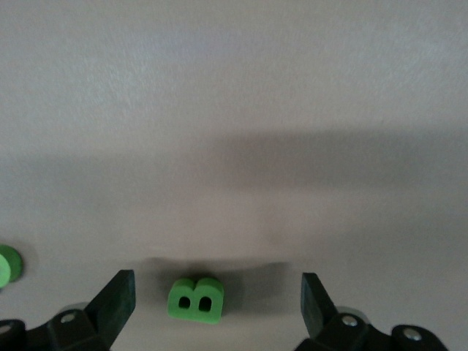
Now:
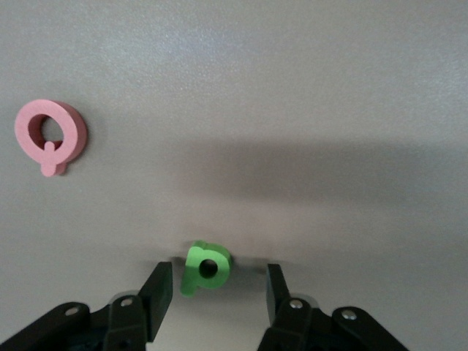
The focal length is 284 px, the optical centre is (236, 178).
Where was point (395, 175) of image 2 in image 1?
[138, 152]
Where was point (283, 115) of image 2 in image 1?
[20, 117]
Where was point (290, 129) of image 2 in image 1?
[31, 129]
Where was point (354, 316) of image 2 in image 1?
on the gripper
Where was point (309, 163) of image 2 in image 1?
[59, 156]
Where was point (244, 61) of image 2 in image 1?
out of view
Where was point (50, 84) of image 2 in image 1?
out of view
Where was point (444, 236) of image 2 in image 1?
[202, 201]
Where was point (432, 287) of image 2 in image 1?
[211, 251]
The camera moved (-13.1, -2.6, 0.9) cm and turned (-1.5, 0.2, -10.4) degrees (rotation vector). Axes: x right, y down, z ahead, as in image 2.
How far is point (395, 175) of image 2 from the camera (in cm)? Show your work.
In image 1: (138, 152)
Lens distortion: small
Corrected for the turn = (138, 152) rotated by (1.5, -0.2, 10.4) degrees = (144, 127)
Shift in x = 144 − 395 = -251 px
Pixels from centre = 144 − 236 = -92 px
Depth = (focal length × move right − pixels from centre × move ahead) ÷ shift = (284 × (-13.1) − (-92) × 0.9) ÷ (-251) = (-3720.4 − (-82.8)) ÷ (-251) = -3637.6 ÷ (-251) = 14.5 cm
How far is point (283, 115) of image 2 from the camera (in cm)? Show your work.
In image 1: (20, 117)
Lens distortion: small
Corrected for the turn = (20, 117) rotated by (1.5, -0.2, 10.4) degrees = (32, 70)
Shift in x = 32 − 283 = -251 px
Pixels from centre = 32 − 236 = -204 px
Depth = (focal length × move right − pixels from centre × move ahead) ÷ shift = (284 × (-13.1) − (-204) × 0.9) ÷ (-251) = (-3720.4 − (-183.6)) ÷ (-251) = -3536.8 ÷ (-251) = 14.1 cm
